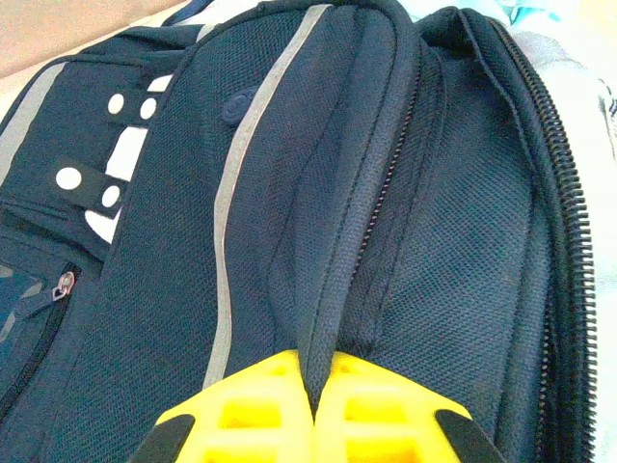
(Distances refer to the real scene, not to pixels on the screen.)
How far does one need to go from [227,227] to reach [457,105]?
0.258ft

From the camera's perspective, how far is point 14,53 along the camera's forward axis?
367mm

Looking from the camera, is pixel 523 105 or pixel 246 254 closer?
pixel 523 105

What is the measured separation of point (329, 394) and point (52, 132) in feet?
1.049

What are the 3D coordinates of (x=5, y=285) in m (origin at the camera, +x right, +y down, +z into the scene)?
(-0.216, 0.040, 0.267)

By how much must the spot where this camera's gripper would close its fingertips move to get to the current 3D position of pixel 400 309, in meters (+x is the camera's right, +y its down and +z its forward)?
(0.020, -0.016, -0.003)

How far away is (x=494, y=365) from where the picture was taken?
0.263ft

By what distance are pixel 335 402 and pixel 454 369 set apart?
0.031 metres

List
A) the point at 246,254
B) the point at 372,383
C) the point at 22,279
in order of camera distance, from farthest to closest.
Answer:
the point at 22,279
the point at 246,254
the point at 372,383

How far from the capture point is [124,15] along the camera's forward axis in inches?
15.71

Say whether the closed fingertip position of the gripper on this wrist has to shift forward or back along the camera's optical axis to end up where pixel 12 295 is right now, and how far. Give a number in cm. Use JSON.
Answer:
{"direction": "forward", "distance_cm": 17.2}

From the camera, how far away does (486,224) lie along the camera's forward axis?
91 millimetres

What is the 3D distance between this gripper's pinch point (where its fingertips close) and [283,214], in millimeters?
46

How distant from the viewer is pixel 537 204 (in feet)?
0.292

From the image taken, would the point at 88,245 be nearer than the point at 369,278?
No

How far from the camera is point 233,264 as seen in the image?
122mm

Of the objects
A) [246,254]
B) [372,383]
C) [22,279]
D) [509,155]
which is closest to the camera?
[372,383]

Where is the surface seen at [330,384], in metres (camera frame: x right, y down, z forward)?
(0.004, 0.030, 0.073)

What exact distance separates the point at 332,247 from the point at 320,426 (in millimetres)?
34

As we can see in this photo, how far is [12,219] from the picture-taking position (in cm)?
27.6

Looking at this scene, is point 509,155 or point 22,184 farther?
point 22,184

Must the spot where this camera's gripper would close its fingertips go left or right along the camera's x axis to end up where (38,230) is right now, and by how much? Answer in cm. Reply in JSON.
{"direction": "left", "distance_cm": 20.2}

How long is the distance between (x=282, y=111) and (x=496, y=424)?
100 mm

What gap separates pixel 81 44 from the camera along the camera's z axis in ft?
1.304

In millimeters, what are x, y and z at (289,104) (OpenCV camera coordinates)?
(-6, -39, 118)

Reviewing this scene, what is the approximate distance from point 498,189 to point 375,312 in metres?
0.043

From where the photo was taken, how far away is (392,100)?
9.0cm
